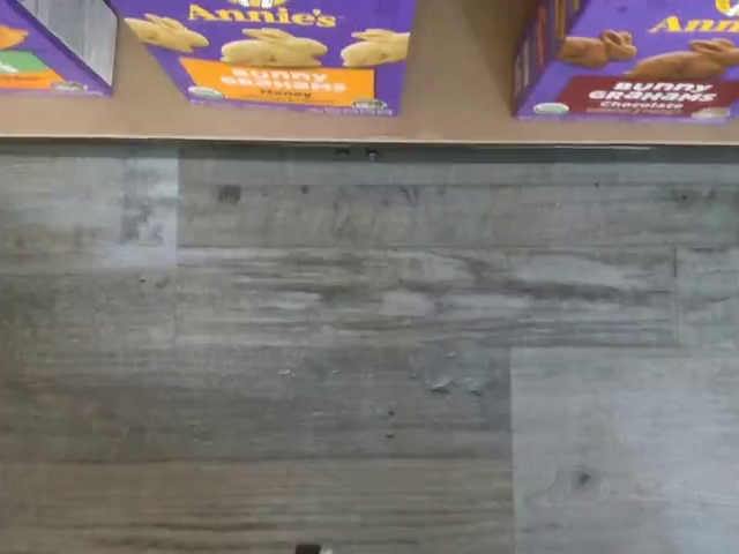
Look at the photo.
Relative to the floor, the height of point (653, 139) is 6.8 centimetres.
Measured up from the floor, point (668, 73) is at 16.0 centimetres.
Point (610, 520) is 0.0 centimetres above the floor.
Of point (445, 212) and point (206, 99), point (206, 99) is higher.
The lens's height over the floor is 51.9 centimetres.
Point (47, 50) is 14.6 centimetres above the floor.
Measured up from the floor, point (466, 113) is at 6.8 centimetres.
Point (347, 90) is 11.8 centimetres above the floor.
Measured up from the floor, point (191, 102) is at 7.2 centimetres.
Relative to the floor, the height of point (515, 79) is 7.7 centimetres.
